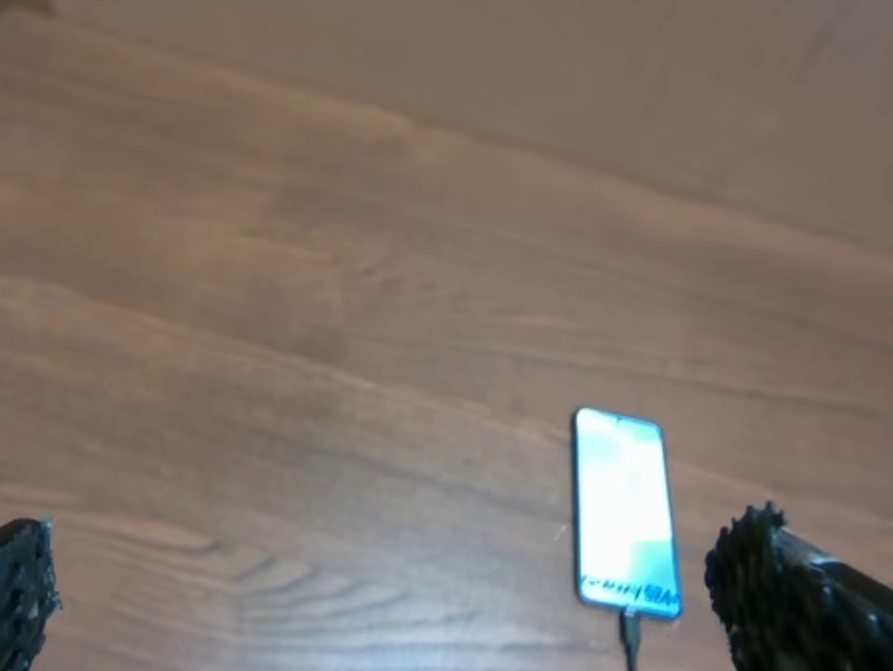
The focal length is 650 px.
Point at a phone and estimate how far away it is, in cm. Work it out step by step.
Location: (627, 552)
Endpoints: (624, 418), (629, 609)
Size in pixels = √((629 - 624)² + (609 - 418)²) = 191 px
True size ≈ 15.3 cm
Depth = focal length × true size / size in pixels = 650 × 15.3 / 191 = 52.1 cm
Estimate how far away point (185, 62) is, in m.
0.755
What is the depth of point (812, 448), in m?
0.569
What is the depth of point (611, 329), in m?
0.614
